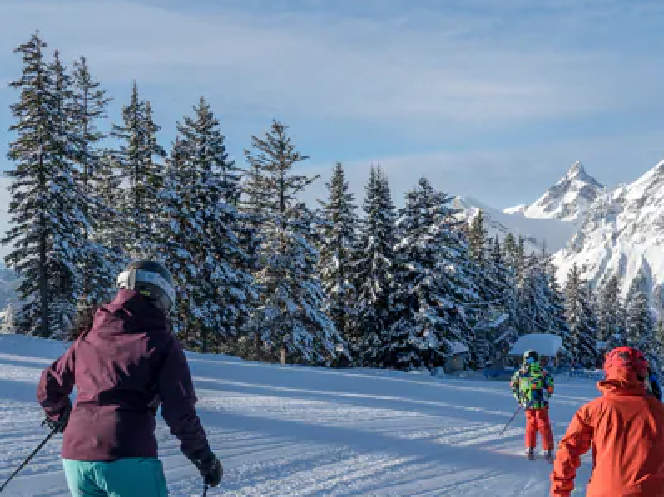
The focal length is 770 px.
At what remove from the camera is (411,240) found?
35182 millimetres

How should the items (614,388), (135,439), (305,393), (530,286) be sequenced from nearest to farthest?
(135,439)
(614,388)
(305,393)
(530,286)

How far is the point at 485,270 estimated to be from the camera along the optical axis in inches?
1914

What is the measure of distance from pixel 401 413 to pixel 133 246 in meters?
21.0

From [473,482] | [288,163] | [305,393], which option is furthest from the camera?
[288,163]

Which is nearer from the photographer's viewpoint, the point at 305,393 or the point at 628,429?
the point at 628,429

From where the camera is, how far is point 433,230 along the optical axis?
35.3 metres

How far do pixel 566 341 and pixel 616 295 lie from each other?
14597 mm

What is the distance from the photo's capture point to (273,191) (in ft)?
114

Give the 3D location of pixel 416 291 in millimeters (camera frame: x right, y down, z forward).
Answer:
(3847, 1879, 34196)

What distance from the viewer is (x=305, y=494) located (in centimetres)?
777

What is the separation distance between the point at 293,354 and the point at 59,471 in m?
24.1

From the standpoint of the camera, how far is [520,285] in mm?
52876

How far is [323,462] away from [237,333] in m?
24.3

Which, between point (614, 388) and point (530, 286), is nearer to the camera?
point (614, 388)

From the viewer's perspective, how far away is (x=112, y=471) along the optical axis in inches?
149

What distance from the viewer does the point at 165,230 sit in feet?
103

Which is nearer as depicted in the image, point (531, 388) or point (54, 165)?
point (531, 388)

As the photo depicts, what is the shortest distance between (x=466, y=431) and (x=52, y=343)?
1306cm

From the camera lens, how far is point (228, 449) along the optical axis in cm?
961

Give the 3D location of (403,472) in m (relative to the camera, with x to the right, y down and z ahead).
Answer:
(0.87, 2.62, 9.18)

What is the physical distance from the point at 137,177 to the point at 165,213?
3828 millimetres

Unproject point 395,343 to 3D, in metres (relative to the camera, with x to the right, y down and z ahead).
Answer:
(2.88, 4.12, 34.15)
